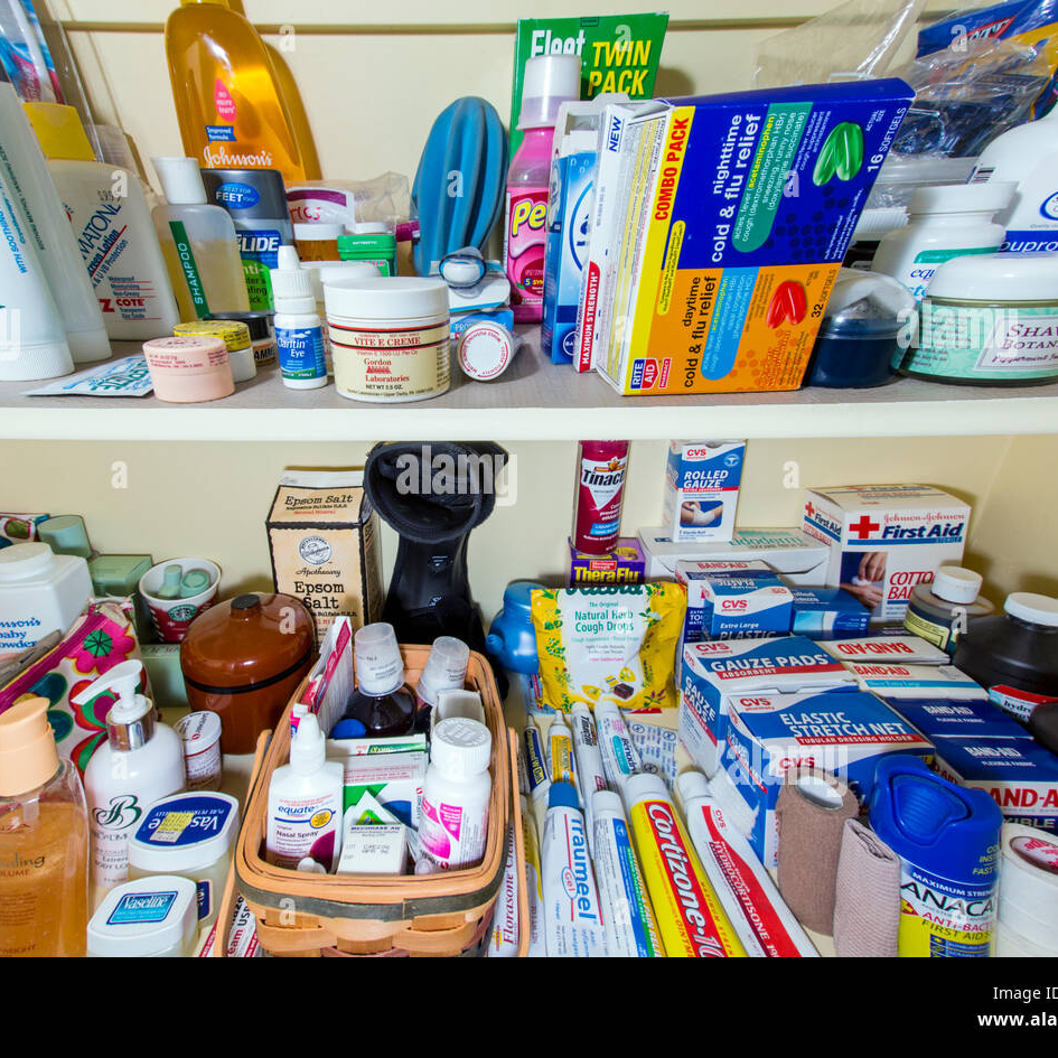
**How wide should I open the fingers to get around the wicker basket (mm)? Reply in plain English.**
About 170 millimeters across.

